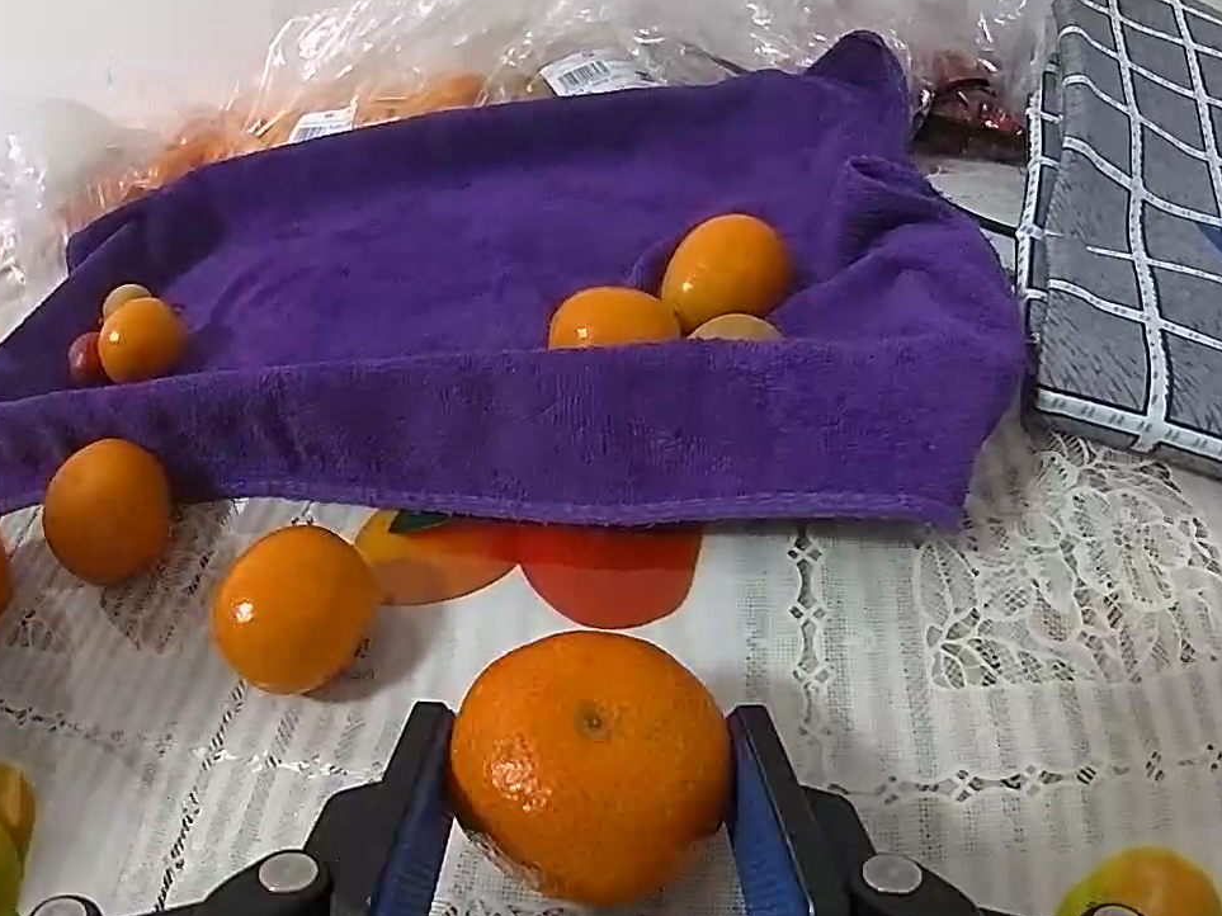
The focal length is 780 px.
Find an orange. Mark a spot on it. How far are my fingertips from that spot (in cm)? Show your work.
Where the fingertips would meet: at (595, 740), depth ≈ 12.9 cm
Orange: at (590, 749), depth ≈ 9.9 cm
Ahead = object depth − fingertip depth = 9.9 − 12.9 = -3.0 cm
Right of the fingertips ≈ -0.1 cm
Down from the fingertips ≈ -0.7 cm
Distance = √(ahead² + right² + down²) = √((-3.0)² + (-0.1)² + (-0.7)²) = 3.1 cm
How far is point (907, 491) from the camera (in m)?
0.141
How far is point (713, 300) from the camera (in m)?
0.198
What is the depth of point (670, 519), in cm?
16.1
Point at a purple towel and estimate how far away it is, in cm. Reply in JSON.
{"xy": [366, 291], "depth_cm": 27.1}
